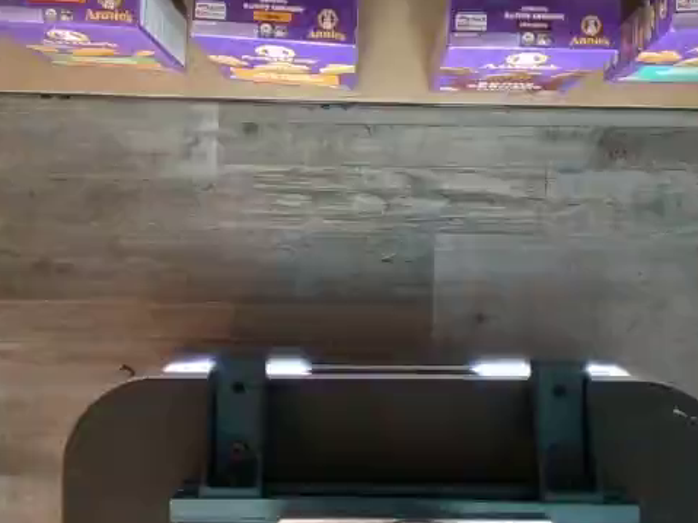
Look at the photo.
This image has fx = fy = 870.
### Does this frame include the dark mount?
yes

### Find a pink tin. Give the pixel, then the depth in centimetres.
pink tin not found

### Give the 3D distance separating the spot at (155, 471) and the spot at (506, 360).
about 46.2 centimetres

